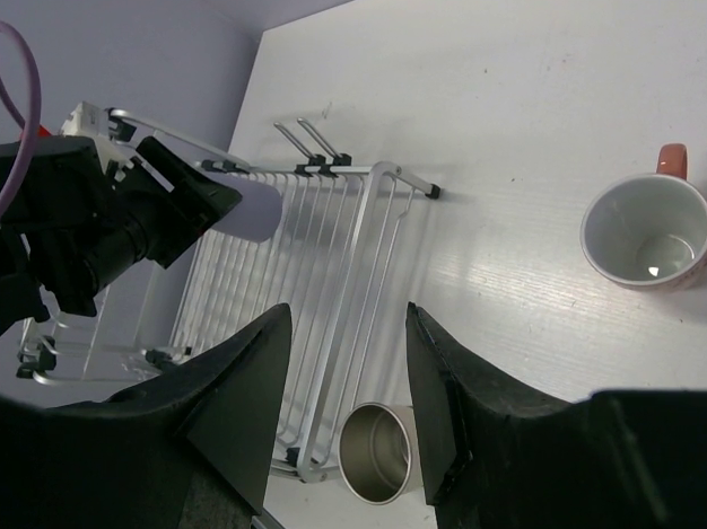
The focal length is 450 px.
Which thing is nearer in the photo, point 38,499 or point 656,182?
point 38,499

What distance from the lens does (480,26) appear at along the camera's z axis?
47.8 centimetres

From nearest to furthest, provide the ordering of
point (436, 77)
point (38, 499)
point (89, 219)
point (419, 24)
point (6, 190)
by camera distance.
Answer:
point (38, 499), point (6, 190), point (89, 219), point (436, 77), point (419, 24)

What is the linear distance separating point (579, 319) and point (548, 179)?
0.417 feet

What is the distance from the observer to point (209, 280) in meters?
0.75

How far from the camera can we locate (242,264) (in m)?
0.69

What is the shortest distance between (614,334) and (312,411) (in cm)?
25.7

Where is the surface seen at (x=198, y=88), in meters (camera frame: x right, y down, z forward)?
(-0.279, -0.317, 0.797)

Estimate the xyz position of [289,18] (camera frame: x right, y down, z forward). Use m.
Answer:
(-0.109, -0.420, 0.750)

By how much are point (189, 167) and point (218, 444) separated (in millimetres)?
411

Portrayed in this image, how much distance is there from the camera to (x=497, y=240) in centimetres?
41.3

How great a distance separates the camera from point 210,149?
1.770 feet

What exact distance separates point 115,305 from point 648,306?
758 mm

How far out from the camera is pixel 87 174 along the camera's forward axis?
1.056 feet

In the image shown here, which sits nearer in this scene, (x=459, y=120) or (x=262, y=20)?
(x=459, y=120)

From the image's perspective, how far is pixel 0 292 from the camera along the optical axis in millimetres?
299

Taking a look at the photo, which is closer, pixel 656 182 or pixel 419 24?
pixel 656 182

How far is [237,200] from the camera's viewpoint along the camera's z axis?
1.642 ft

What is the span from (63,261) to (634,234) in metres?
0.41

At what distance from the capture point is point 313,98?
2.172 ft

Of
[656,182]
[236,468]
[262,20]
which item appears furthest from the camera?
[262,20]

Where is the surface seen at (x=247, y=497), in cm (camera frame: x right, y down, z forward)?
(-2.3, 5.1, 9.8)

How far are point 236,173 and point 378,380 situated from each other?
1.122 ft
